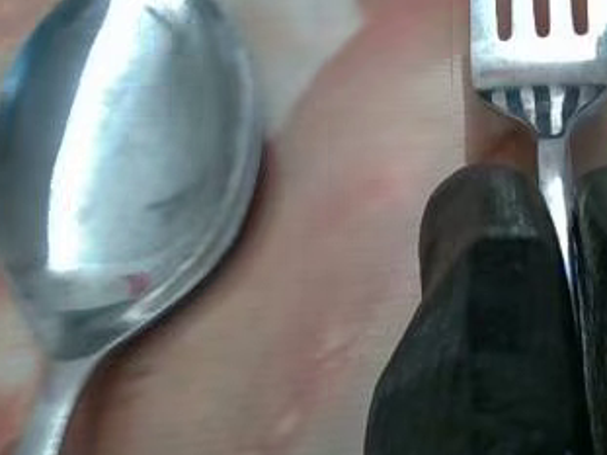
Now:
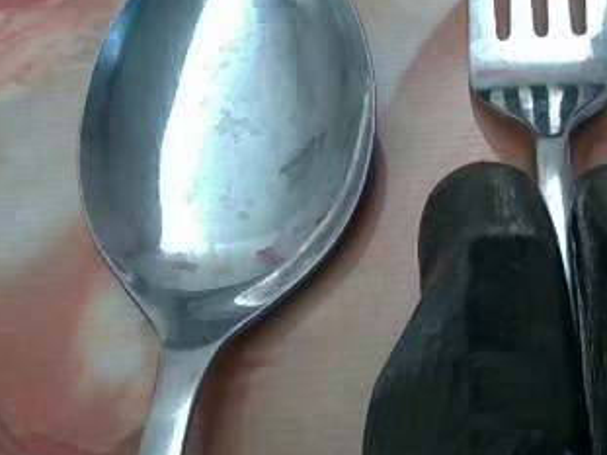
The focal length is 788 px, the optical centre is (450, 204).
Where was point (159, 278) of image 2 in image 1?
[50, 294]
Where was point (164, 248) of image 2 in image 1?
[56, 267]
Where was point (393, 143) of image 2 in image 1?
[287, 167]
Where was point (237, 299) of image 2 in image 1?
[122, 314]
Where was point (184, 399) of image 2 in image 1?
[65, 406]
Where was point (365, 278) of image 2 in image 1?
[244, 295]
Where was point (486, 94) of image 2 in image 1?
moved
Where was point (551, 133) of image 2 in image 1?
moved
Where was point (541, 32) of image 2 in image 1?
moved
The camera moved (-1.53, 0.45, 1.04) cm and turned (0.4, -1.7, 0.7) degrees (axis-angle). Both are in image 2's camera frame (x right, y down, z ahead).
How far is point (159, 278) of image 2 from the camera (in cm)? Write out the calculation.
In image 1: (50, 294)
Lens distortion: small
With the camera's turn undone = (50, 294) rotated by (-0.4, 1.7, -0.7) degrees = (80, 303)
Parallax in x = 80 - 159 = -79 px
Pixels from centre = 80 - 450 = -370 px
Depth = (focal length * move right - pixels from centre * move ahead) / parallax = (788 * (-1.53) - (-370) * 1.04) / (-79) = (-1205.64 - (-384.8)) / (-79) = -820.84 / (-79) = 10.4 cm
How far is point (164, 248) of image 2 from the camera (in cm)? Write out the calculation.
In image 1: (56, 267)
Lens distortion: small
With the camera's turn undone = (56, 267) rotated by (-0.4, 1.7, -0.7) degrees = (85, 276)
Parallax in x = 85 - 164 = -79 px
Pixels from centre = 85 - 450 = -365 px
Depth = (focal length * move right - pixels from centre * move ahead) / parallax = (788 * (-1.53) - (-365) * 1.04) / (-79) = (-1205.64 - (-379.6)) / (-79) = -826.04 / (-79) = 10.5 cm
